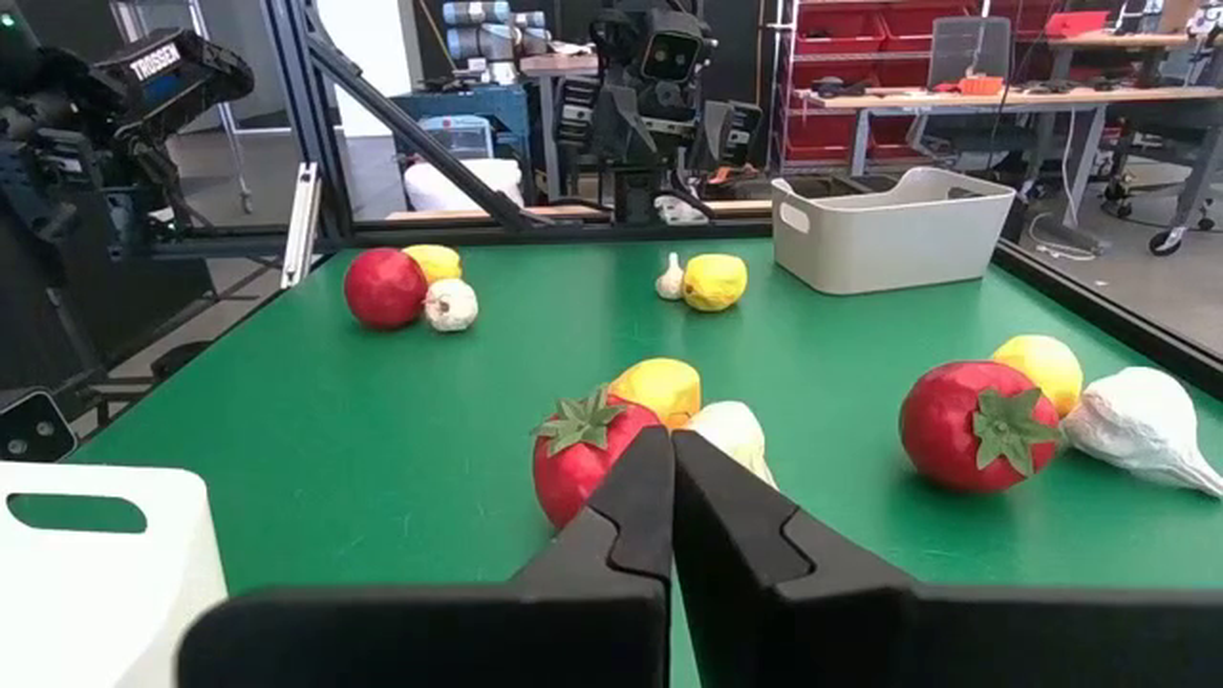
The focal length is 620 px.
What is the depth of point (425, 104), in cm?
256.5
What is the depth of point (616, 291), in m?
0.589
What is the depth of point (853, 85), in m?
3.301
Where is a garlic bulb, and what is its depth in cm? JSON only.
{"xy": [451, 308], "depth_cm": 50.1}
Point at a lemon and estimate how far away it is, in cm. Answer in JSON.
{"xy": [715, 274], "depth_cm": 52.3}
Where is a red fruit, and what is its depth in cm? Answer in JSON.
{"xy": [979, 417], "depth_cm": 28.9}
